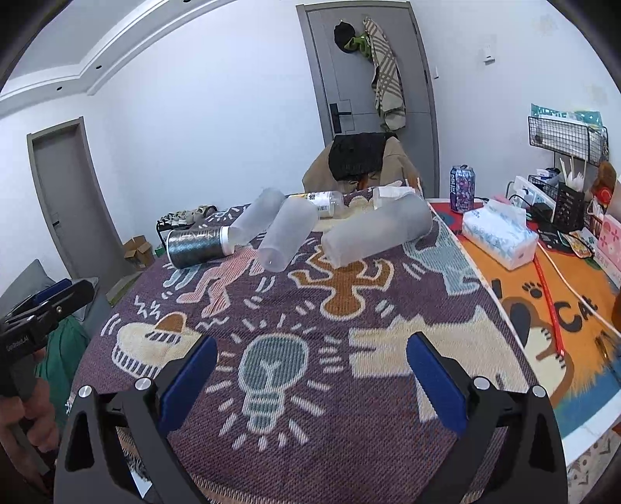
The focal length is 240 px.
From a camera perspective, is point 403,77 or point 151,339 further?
point 403,77

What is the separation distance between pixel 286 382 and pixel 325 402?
0.048 m

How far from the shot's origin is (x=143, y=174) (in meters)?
1.851

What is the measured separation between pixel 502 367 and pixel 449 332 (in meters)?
0.080

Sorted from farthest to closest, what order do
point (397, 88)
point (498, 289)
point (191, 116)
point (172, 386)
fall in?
1. point (191, 116)
2. point (397, 88)
3. point (498, 289)
4. point (172, 386)

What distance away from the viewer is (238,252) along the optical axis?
49.9cm

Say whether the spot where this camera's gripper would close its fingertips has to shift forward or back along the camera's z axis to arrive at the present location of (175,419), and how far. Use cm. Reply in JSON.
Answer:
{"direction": "back", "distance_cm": 6.8}

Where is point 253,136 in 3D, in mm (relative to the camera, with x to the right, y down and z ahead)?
(-453, -1023, 1659)

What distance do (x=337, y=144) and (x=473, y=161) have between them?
0.835 m

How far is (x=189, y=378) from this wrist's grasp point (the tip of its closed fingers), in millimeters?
72

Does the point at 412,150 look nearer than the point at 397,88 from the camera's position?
No

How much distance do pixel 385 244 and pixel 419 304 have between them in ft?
0.434

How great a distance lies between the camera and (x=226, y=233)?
462mm

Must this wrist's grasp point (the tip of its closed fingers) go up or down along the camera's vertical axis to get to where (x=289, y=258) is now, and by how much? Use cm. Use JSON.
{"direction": "up", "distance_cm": 4.8}

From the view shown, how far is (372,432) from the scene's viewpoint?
0.542 feet

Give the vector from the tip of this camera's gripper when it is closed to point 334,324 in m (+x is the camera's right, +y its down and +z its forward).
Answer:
(0.029, 0.035, 0.154)

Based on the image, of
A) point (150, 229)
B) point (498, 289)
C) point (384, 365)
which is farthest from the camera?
point (150, 229)

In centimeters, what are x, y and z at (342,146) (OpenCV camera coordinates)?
(15.5, -56.8, 103.1)

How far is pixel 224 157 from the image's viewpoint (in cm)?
175.8

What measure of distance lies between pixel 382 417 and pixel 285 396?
9.8 cm

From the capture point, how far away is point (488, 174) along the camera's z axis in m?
0.946

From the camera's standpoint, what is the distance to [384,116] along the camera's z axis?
1.374 meters

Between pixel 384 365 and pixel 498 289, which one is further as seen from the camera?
pixel 498 289

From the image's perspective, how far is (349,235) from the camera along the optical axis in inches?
14.33

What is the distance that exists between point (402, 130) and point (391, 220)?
5.202 ft

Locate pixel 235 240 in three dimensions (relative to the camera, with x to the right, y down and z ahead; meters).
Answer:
(-0.160, -0.052, 0.491)

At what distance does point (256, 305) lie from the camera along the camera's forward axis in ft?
1.114
